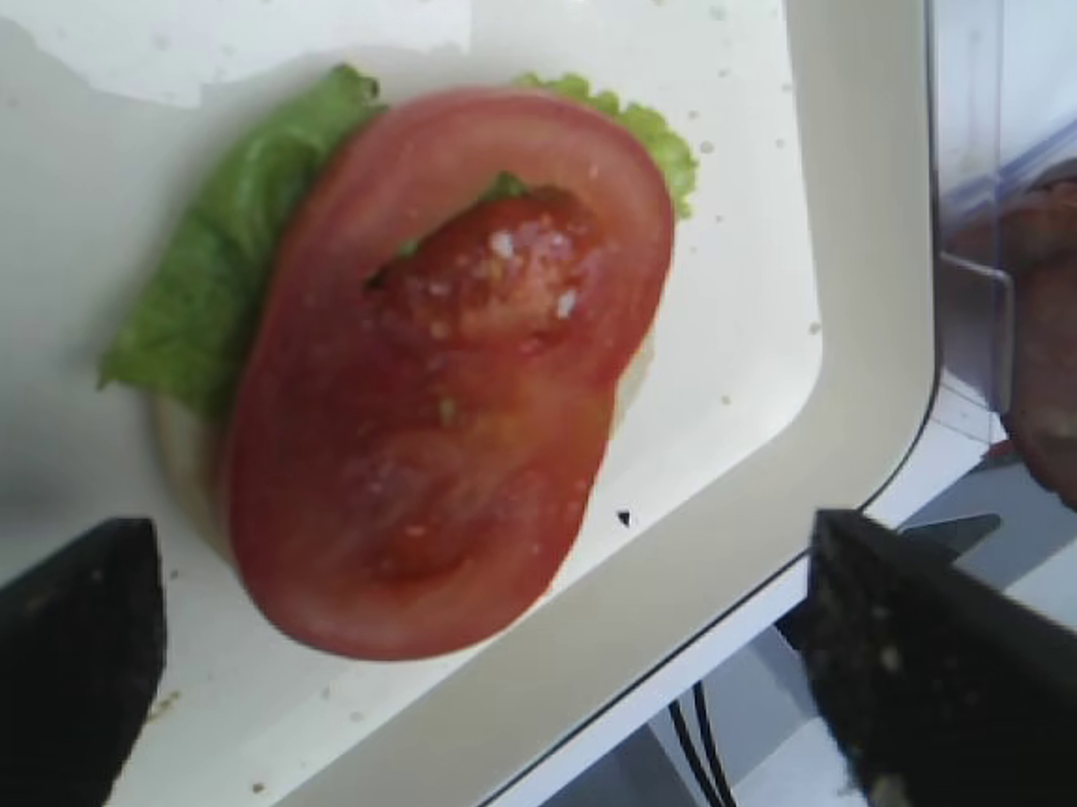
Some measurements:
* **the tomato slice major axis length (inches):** 4
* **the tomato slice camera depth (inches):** 5
